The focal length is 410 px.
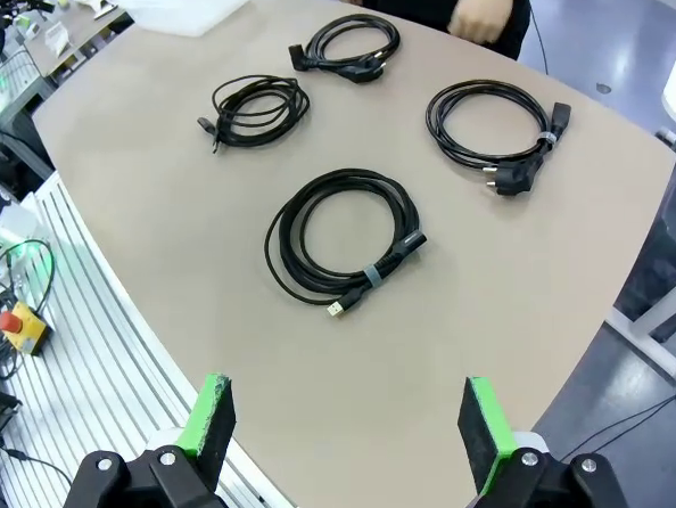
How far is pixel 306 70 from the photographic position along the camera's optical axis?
588 mm

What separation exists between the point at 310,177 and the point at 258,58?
304mm

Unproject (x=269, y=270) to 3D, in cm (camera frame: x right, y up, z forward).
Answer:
(-7.5, -1.8, 44.2)

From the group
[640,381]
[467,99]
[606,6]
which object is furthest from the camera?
[606,6]

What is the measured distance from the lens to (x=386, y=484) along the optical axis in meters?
0.316

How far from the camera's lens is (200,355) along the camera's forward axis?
411mm

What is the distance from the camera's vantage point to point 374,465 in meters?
0.327

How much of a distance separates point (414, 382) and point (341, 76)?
437 mm

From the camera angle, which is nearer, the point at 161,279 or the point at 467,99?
the point at 161,279

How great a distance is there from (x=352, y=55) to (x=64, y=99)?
714mm

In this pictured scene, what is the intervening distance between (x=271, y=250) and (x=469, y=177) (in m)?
0.237

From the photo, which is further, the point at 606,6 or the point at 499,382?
the point at 606,6

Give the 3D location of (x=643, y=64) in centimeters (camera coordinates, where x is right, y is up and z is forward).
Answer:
(164.3, 103.6, 160.2)

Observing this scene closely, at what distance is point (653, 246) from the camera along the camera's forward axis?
88.1 cm

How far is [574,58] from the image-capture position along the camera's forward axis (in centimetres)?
170.7

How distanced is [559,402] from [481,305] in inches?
37.90

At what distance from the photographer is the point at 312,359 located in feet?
1.263

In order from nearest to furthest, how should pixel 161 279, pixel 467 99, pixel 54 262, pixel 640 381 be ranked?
pixel 161 279 → pixel 467 99 → pixel 54 262 → pixel 640 381

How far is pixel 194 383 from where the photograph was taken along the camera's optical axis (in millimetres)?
399

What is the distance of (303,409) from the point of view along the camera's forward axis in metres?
0.364

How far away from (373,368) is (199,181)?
34.0 centimetres

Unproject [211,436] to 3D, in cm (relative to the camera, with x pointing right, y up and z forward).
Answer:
(-3.5, -5.1, 10.4)

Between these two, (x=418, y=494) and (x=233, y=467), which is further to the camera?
(x=233, y=467)
